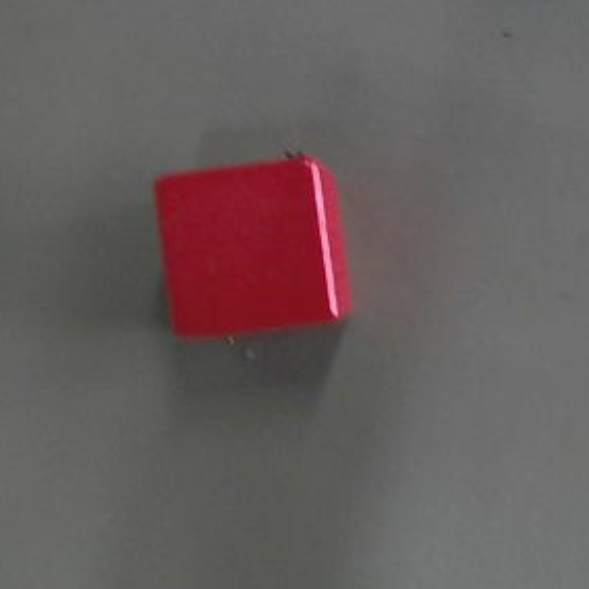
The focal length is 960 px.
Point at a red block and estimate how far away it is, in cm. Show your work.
Location: (251, 233)
Edges: (242, 167), (263, 330)
Size in the image = sqrt((263 - 242)^2 + (330 - 167)^2) = 164 px
Physical size: about 4.8 cm
Distance = focal length * physical size / size in the image = 960 * 4.8 / 164 = 28.1 cm
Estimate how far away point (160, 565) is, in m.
0.335
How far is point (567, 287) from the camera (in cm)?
32.8
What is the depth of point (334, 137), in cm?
32.9
